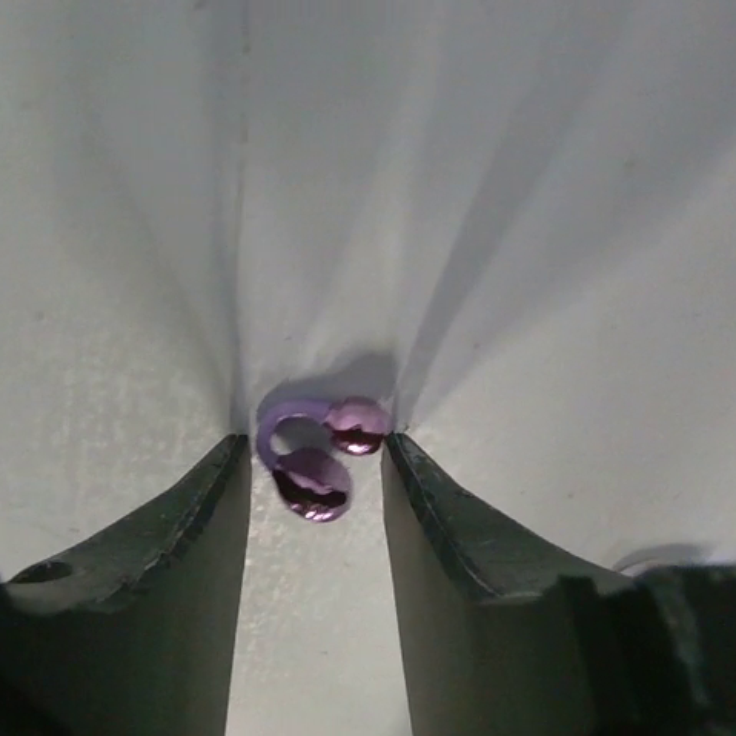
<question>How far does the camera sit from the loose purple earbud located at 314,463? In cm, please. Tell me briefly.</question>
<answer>About 15 centimeters from the camera.</answer>
